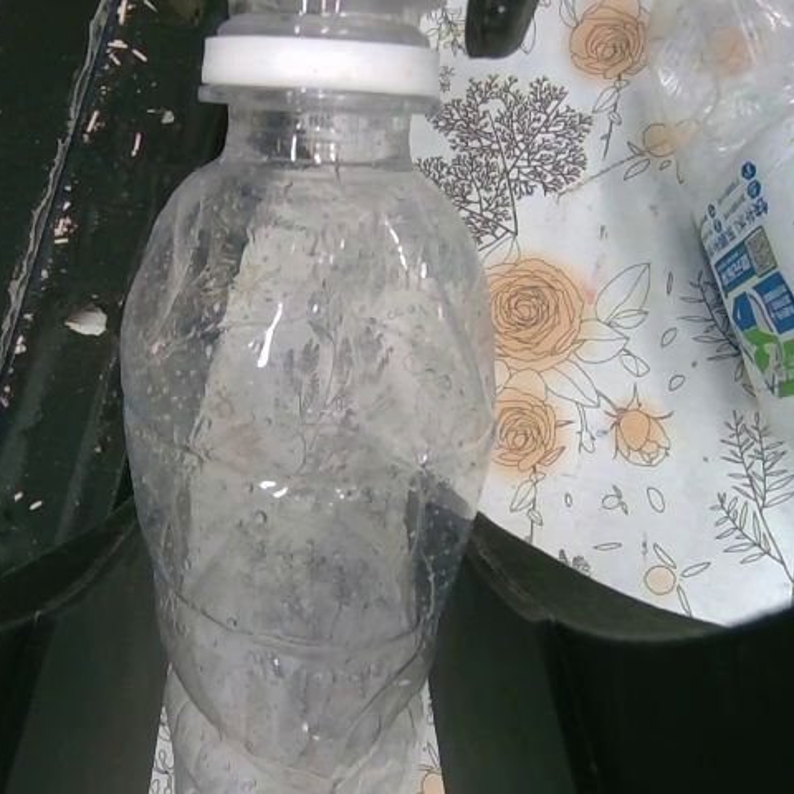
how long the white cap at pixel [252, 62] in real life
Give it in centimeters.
2.9 cm
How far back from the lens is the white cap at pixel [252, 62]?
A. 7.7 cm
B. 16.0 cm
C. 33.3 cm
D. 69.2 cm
A.
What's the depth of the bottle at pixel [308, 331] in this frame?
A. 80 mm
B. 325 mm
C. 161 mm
A.
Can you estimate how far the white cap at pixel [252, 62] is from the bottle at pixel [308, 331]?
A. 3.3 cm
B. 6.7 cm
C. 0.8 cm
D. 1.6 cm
A.
